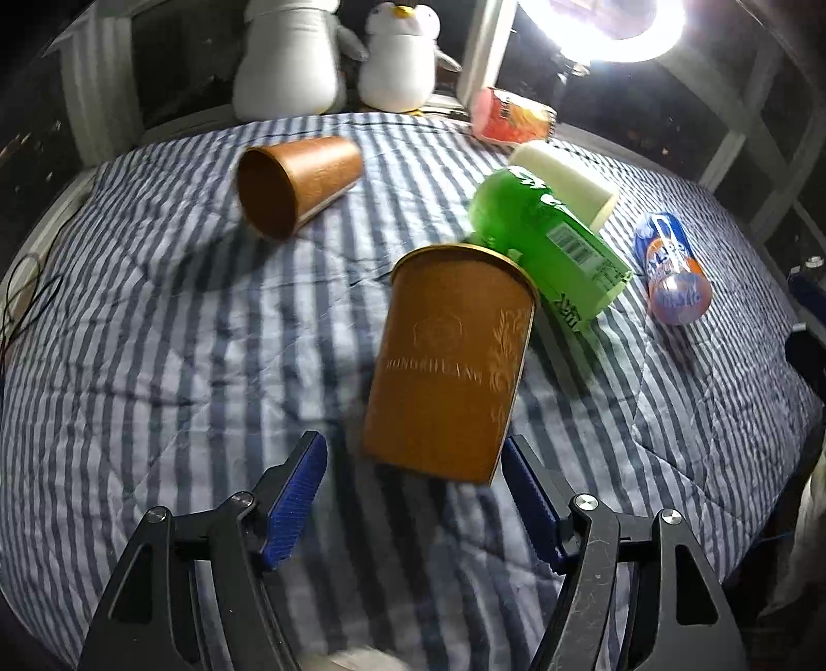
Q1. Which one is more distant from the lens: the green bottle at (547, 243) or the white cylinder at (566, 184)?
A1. The white cylinder

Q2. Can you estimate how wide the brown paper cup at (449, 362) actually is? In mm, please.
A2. 57 millimeters

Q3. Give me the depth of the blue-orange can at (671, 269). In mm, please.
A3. 205 millimeters

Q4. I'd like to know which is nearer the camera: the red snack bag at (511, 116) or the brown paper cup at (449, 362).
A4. The brown paper cup

